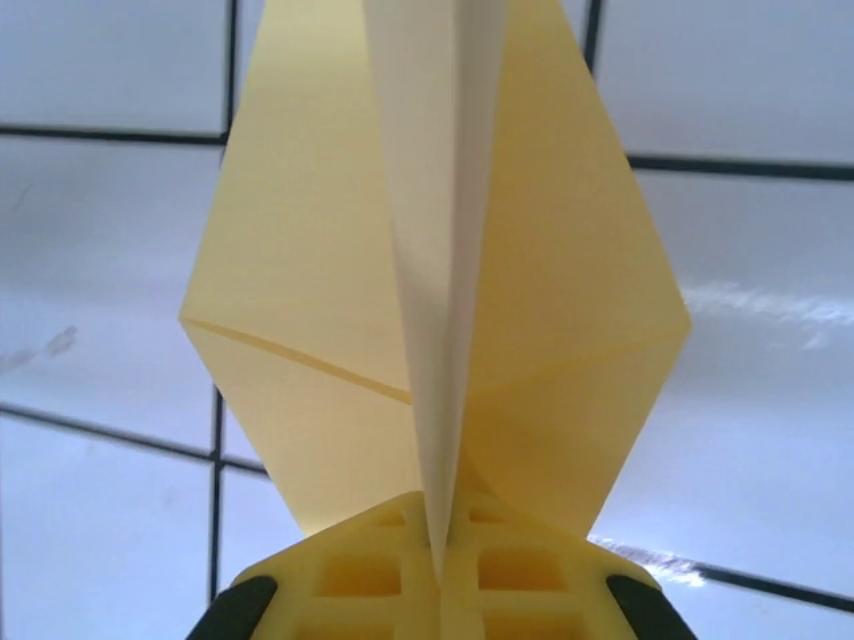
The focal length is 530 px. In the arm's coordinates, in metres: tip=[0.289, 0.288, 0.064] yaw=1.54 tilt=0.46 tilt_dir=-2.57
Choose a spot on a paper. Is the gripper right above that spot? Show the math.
Paper: pixel (368, 220)
Where the gripper would land: (490, 433)
Gap right in the image: about -0.013 m
Gap up in the image: about 0.053 m
Image right, in the arm's axes = (cos(yaw), sin(yaw)) = (cos(1.54), sin(1.54)) = (0.031, 1.000)
Image up, in the arm's axes = (-sin(yaw), cos(yaw)) = (-1.000, 0.031)
Move = gap right * image right + gap up * image up = -0.013 * (0.031, 1.000) + 0.053 * (-1.000, 0.031) = (-0.053, -0.011) m
New position = tip + move = (0.289, 0.288) + (-0.053, -0.011) = (0.236, 0.277) m
Length of the move = sqrt((-0.053)^2 + (-0.011)^2) = 0.054 m
Lined up (within 0.02 m)? 0.054 >= 0.02, so no
